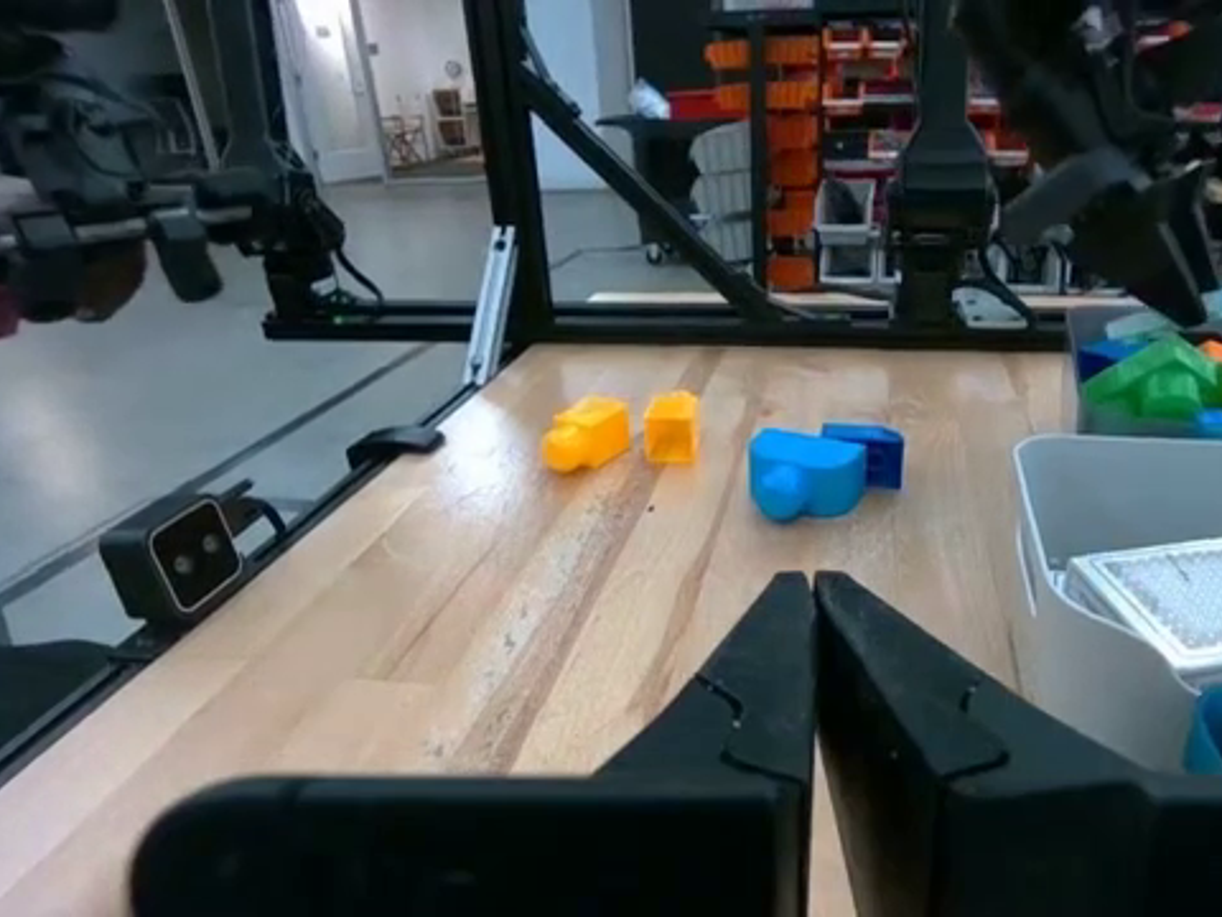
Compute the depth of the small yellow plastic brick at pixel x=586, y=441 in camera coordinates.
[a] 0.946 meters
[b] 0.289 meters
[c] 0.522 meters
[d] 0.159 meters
c
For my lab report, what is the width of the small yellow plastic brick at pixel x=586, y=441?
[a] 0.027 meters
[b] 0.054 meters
b
